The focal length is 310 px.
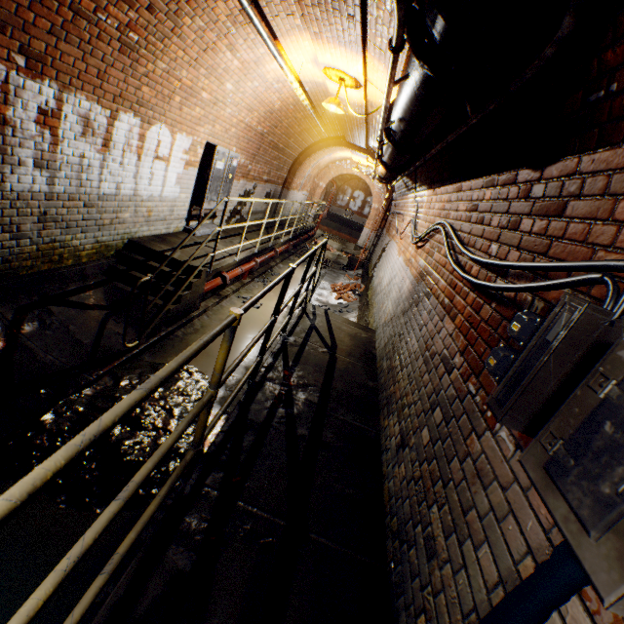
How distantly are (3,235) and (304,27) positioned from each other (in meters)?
4.74

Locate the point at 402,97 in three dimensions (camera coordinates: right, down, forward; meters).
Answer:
(0.60, -1.42, 2.07)

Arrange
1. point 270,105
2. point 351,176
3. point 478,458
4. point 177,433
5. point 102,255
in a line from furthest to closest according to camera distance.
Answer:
point 351,176
point 270,105
point 102,255
point 478,458
point 177,433

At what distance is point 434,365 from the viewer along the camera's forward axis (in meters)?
2.49

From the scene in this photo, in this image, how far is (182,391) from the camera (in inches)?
155

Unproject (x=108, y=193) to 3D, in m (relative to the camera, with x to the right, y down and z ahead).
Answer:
(-2.99, -1.74, 4.59)

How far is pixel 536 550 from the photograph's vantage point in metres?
1.06

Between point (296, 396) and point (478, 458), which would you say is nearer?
point (478, 458)

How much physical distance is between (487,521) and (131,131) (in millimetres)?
5764

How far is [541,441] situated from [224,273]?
20.9 ft

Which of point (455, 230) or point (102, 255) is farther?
point (102, 255)

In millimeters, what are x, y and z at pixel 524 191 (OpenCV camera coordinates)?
(1282, -728, 1886)

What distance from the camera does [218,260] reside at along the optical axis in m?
6.05

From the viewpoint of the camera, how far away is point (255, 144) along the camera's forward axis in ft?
27.8

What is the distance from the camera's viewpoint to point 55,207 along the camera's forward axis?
3887mm

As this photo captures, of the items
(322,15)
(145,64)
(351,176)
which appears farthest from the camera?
(351,176)

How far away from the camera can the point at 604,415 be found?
74 centimetres

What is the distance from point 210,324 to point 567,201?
17.6ft

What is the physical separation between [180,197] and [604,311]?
687 cm

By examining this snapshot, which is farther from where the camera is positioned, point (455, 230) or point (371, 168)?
point (371, 168)

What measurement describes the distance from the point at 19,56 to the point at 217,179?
13.3 ft

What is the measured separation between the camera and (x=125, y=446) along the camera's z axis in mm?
3025

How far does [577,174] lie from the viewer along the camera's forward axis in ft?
4.62
